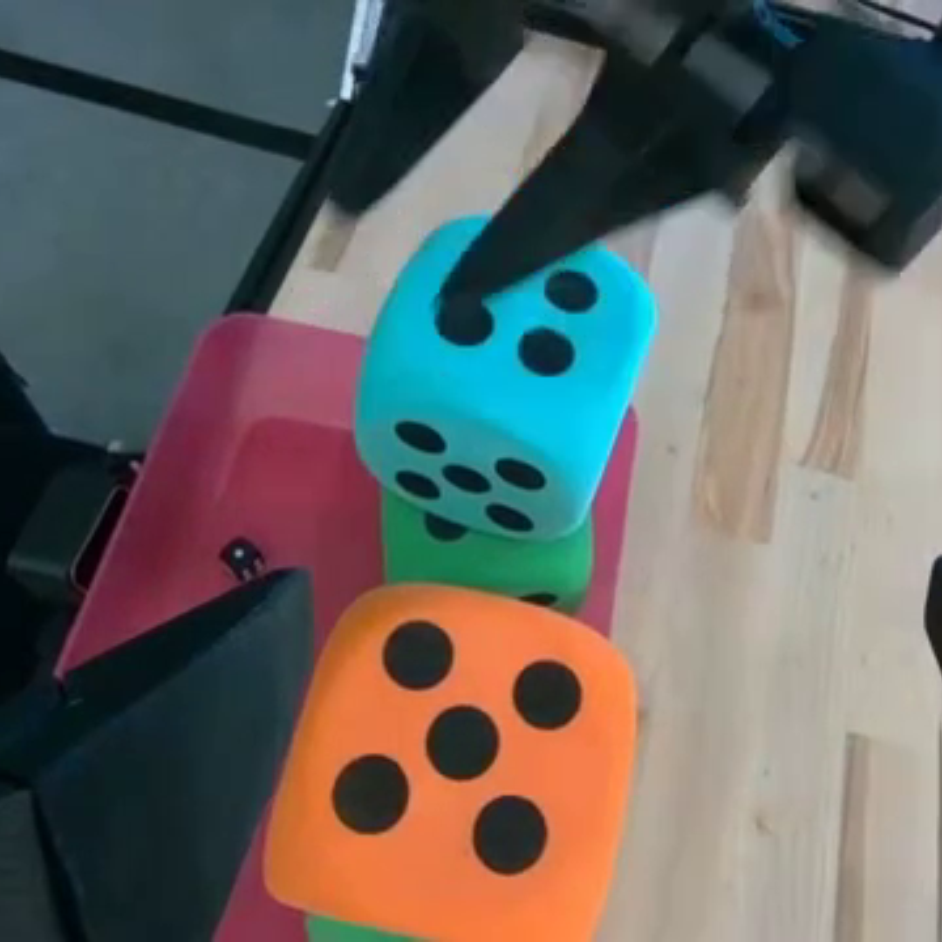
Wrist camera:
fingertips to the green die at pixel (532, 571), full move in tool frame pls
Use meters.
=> Left by 0.021 m; down by 0.088 m; forward by 0.181 m
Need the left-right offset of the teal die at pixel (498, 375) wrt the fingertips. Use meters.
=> Left by 0.029 m
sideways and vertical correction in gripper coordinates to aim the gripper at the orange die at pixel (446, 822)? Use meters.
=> Left by 0.036 m; down by 0.085 m
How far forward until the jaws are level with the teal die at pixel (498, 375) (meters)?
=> 0.144 m
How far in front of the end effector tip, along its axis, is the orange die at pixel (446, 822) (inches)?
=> 2.1 in
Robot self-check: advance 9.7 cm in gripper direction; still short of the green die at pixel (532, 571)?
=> Yes
